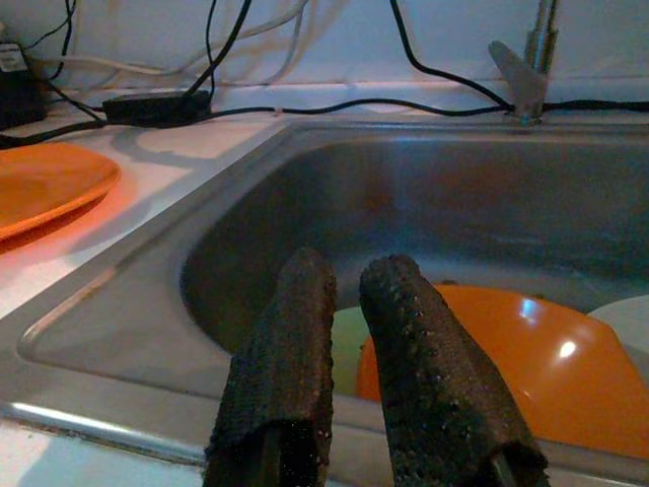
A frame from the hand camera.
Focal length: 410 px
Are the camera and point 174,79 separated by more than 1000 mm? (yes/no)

No

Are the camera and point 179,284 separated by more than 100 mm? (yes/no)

Yes

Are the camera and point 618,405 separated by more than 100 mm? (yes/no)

Yes

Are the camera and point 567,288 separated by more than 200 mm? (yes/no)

Yes

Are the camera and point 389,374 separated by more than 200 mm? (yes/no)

No

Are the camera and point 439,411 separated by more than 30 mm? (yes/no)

Yes

